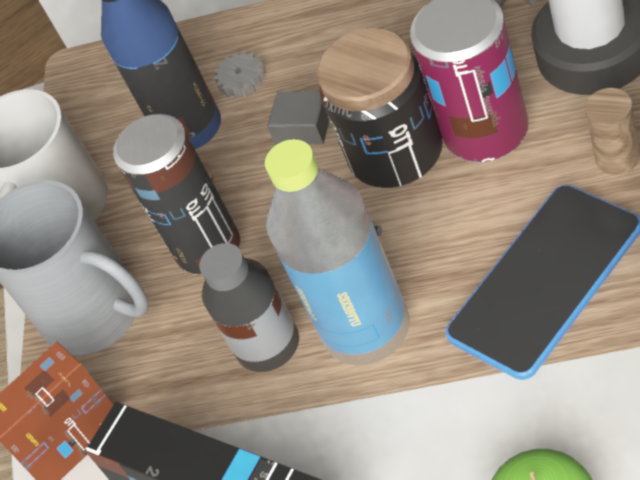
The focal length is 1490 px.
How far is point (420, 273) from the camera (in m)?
1.072
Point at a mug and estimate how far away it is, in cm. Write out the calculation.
Pixel: (72, 278)
Edges: (7, 193), (111, 343)
Apparent size = √((111 - 7)² + (343 - 193)²) = 183 px
Real size ≈ 13.6 cm
Distance = focal length × real size / apparent size = 1490 × 13.6 / 183 = 110.7 cm
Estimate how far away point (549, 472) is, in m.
0.886
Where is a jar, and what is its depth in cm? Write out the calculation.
Pixel: (379, 107)
Edges: (353, 31), (404, 184)
Apparent size = √((404 - 353)² + (184 - 31)²) = 161 px
Real size ≈ 12.1 cm
Distance = focal length × real size / apparent size = 1490 × 12.1 / 161 = 112.0 cm
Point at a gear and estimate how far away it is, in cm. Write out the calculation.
Pixel: (240, 75)
Edges: (217, 85), (262, 65)
Apparent size = √((262 - 217)² + (85 - 65)²) = 49 px
Real size ≈ 4.1 cm
Distance = focal length × real size / apparent size = 1490 × 4.1 / 49 = 124.7 cm
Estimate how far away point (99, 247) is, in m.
1.063
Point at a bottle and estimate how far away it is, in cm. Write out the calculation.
Pixel: (247, 309)
Edges: (216, 324), (276, 289)
Apparent size = √((276 - 216)² + (324 - 289)²) = 69 px
Real size ≈ 4.8 cm
Distance = focal length × real size / apparent size = 1490 × 4.8 / 69 = 103.7 cm
